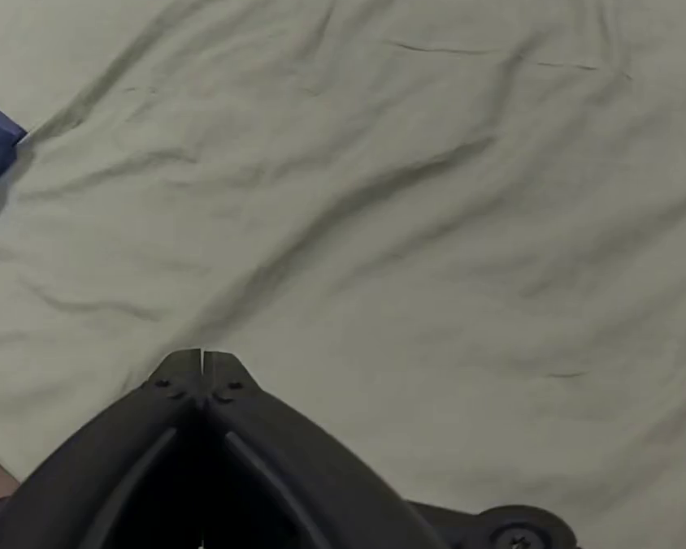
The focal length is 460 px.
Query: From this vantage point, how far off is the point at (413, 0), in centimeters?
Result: Roughly 34 cm from the viewpoint.
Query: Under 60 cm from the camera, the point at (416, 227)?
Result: yes
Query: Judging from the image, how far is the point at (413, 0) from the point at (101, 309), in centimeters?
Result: Approximately 34 cm.
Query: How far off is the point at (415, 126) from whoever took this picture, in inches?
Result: 12 in.
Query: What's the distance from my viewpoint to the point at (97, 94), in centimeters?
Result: 35 cm from the camera.
